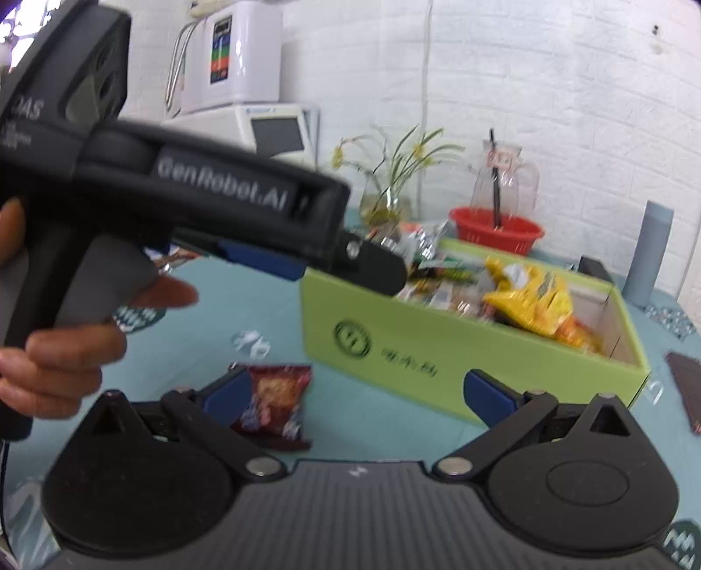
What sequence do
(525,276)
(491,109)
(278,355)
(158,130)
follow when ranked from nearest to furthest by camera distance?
1. (158,130)
2. (525,276)
3. (278,355)
4. (491,109)

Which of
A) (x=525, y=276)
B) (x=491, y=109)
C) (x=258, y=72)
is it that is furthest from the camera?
(x=258, y=72)

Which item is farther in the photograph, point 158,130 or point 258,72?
point 258,72

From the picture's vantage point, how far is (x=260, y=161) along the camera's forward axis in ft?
0.23

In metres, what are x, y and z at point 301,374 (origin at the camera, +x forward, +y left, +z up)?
(0.260, 0.050, -0.069)

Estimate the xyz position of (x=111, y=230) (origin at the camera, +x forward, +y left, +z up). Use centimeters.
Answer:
(8.5, 8.5, 2.0)

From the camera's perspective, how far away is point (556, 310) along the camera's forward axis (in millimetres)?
227

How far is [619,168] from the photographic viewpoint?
0.47m

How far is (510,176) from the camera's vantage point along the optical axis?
1.764 feet

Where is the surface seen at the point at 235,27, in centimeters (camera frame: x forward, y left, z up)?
(54.0, 30.0, 62.3)

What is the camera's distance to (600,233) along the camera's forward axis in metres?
0.55

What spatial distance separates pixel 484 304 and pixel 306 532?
0.23 meters

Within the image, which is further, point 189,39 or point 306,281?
point 189,39

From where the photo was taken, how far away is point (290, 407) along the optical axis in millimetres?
222

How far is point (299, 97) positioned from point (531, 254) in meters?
0.72

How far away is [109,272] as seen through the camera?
9.1 cm

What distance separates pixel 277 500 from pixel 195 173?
73mm

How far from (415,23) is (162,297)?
78.3 cm

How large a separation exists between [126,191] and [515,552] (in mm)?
107

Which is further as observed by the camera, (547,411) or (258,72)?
(258,72)

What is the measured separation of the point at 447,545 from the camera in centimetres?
3.7

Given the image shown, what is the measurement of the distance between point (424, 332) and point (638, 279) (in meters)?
0.49

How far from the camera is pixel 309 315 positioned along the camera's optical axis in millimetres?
282
